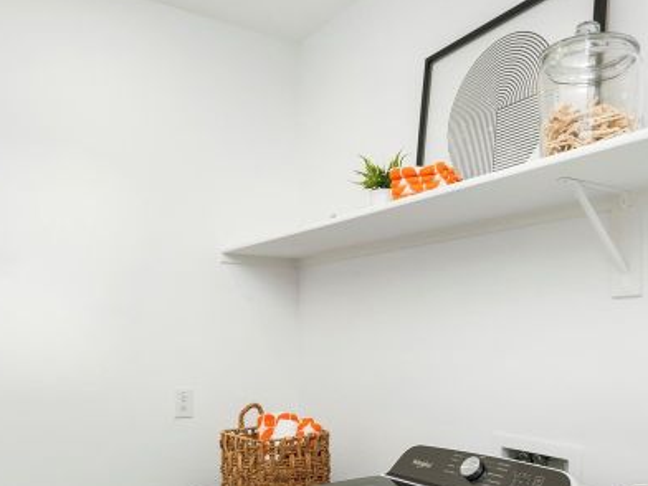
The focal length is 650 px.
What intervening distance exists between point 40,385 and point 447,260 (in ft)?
4.60

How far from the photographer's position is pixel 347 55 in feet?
8.48

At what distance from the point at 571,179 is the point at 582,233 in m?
0.25

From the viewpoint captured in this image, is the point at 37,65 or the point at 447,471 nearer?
the point at 447,471

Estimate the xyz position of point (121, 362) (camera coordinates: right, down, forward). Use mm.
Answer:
(-711, 434, 2344)

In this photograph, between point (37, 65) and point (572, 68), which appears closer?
point (572, 68)

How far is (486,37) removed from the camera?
192 centimetres

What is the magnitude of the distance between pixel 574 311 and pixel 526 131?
47 cm

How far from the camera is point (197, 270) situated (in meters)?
2.54

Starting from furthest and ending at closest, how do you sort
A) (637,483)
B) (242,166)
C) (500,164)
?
(242,166) → (500,164) → (637,483)

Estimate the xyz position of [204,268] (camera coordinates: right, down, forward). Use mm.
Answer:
(-449, 110, 2553)

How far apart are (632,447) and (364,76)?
1605 millimetres

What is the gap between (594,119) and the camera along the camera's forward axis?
1313 millimetres

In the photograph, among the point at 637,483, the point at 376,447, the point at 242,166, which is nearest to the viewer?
the point at 637,483

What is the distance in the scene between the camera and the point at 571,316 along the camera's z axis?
1.55m

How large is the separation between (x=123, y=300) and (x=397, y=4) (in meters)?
1.39

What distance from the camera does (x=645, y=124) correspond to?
1466mm

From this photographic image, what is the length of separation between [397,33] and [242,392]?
142cm

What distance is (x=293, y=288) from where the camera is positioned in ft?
8.99

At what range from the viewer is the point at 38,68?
2382mm

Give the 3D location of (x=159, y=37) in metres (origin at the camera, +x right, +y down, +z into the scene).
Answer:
(-0.59, -0.73, 2.61)

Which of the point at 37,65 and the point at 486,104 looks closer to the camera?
the point at 486,104

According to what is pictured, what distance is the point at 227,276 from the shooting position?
259 centimetres
